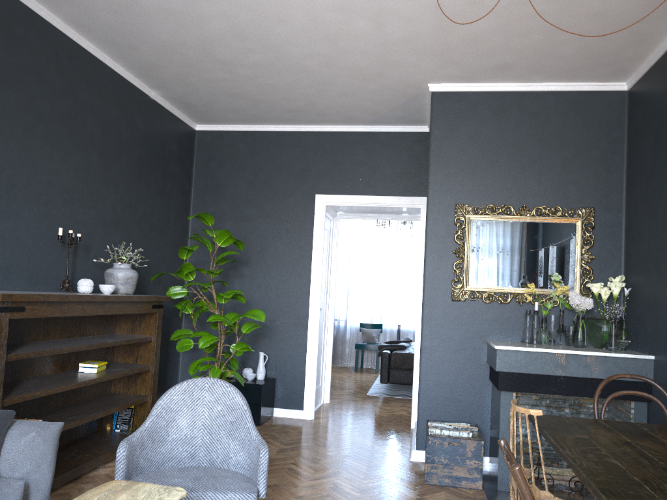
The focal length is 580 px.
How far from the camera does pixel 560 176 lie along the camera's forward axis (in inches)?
177

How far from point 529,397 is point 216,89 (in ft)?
12.0

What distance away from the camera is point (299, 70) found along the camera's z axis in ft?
14.9

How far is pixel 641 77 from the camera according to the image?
4.18 metres

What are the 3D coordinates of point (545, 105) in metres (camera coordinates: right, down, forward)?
(1.67, -1.21, 4.55)

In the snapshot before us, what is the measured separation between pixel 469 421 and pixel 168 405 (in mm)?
2598

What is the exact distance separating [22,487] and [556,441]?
218cm

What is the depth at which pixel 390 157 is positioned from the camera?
5.87 metres

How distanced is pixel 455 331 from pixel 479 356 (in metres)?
0.26

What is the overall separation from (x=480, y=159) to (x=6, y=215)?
11.1 ft

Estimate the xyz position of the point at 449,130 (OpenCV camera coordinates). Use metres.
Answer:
(0.94, -1.04, 4.66)

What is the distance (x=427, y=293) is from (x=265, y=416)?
208cm

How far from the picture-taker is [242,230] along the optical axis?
607 centimetres

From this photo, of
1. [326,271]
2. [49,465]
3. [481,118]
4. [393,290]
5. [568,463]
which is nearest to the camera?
[568,463]

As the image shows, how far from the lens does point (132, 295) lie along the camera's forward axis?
4331mm

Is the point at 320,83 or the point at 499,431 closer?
the point at 499,431

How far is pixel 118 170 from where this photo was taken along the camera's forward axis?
4.73 metres

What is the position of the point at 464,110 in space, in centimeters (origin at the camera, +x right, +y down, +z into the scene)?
(105, -120, 465)

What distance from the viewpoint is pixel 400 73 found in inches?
177

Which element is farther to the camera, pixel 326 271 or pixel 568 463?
pixel 326 271

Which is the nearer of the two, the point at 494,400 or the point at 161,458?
the point at 161,458

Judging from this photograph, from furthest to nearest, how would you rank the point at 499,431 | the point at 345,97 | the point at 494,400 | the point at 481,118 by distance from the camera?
the point at 345,97, the point at 481,118, the point at 494,400, the point at 499,431

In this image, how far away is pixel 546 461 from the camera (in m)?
4.32
